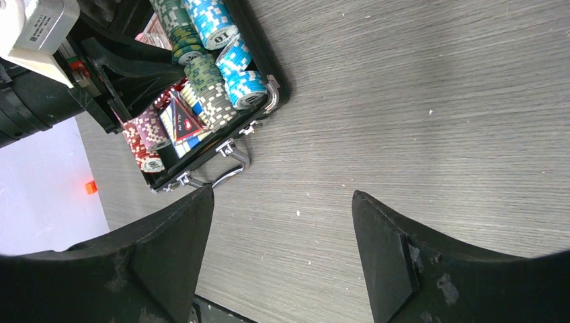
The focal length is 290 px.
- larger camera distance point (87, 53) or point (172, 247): point (87, 53)
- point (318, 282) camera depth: 13.4 in
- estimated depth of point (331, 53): 10.2 in
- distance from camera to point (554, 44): 6.9 in
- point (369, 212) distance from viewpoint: 4.6 in
